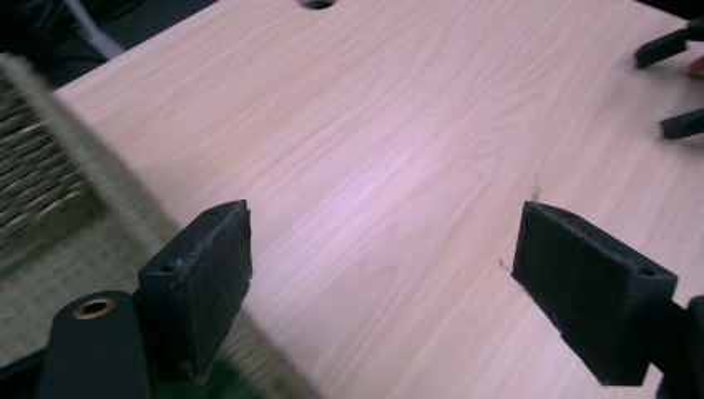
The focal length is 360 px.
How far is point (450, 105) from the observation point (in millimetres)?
345

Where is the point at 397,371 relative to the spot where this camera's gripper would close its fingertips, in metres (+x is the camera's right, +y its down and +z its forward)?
(0.020, 0.103, 0.118)

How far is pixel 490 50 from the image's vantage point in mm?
385

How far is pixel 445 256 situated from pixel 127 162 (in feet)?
0.917

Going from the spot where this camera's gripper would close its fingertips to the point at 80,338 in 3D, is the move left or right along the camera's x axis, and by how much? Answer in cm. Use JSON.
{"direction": "left", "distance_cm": 5.2}

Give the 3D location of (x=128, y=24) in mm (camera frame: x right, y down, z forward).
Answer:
(-923, -725, 1475)

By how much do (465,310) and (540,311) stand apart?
0.171 feet

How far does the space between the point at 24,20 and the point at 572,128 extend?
1.668 meters

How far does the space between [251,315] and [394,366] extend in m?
0.102

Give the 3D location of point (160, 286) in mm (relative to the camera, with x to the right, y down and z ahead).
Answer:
(-34, 15, 64)

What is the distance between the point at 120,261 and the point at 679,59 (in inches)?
22.17

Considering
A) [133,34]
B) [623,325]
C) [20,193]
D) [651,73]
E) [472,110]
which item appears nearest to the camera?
[623,325]

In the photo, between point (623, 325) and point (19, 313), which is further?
point (19, 313)

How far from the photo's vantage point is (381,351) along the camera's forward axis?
237 mm

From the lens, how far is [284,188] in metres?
0.298

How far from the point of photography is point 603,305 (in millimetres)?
70

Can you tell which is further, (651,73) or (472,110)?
(651,73)

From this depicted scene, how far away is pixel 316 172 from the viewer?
0.306 m

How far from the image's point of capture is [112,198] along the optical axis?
15.3cm

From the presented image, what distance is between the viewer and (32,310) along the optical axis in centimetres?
24.5

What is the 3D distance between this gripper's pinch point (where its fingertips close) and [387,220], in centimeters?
17.2

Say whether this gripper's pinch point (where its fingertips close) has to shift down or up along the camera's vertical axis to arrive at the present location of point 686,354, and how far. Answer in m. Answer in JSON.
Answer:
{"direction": "down", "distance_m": 0.018}

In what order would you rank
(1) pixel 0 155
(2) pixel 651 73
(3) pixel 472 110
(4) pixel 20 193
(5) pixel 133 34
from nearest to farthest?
(1) pixel 0 155 → (4) pixel 20 193 → (3) pixel 472 110 → (2) pixel 651 73 → (5) pixel 133 34

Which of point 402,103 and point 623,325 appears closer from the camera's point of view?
point 623,325

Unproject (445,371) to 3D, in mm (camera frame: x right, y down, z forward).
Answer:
(60, 111, 232)

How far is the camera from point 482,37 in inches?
15.62

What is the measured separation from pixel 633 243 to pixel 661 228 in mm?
30
